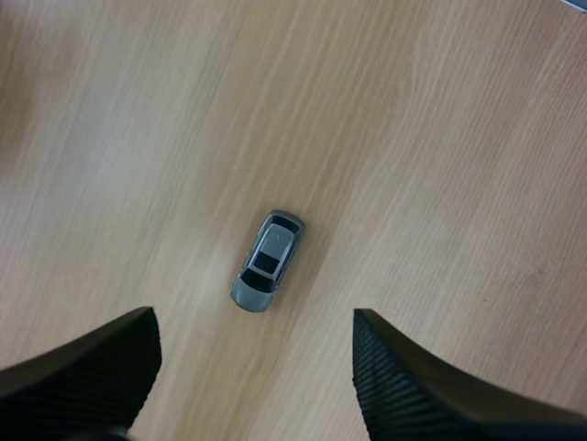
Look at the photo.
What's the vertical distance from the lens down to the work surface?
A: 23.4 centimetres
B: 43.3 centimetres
A
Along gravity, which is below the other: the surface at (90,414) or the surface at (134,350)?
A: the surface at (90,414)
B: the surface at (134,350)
B
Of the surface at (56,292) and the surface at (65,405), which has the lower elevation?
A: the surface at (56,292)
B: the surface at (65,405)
A
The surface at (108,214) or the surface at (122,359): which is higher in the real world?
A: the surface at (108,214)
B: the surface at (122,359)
B
